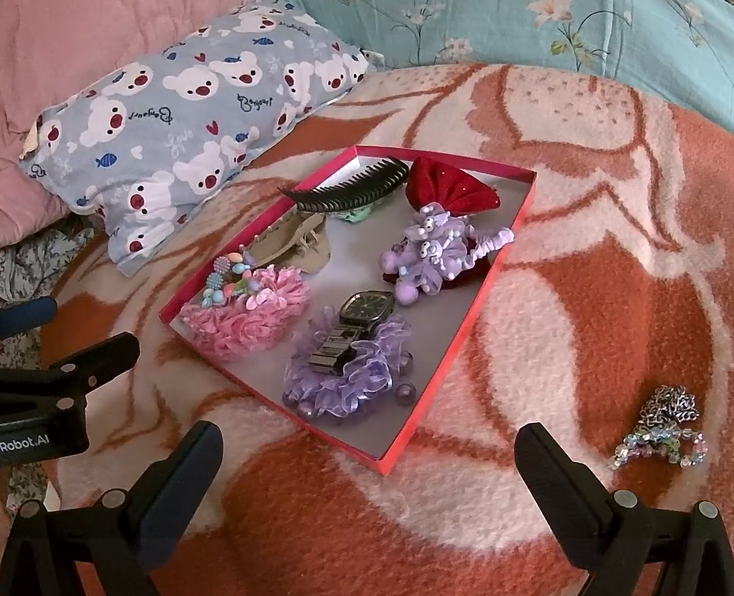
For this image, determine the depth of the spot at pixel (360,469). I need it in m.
Maybe 0.165 m.
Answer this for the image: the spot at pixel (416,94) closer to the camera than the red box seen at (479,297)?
no
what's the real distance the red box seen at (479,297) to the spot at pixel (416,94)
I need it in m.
0.405 m
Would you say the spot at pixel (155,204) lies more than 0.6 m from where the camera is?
no
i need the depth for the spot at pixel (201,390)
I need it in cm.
Roughly 21.0 cm from the viewpoint.
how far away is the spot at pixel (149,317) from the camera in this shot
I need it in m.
Depth: 0.293 m.
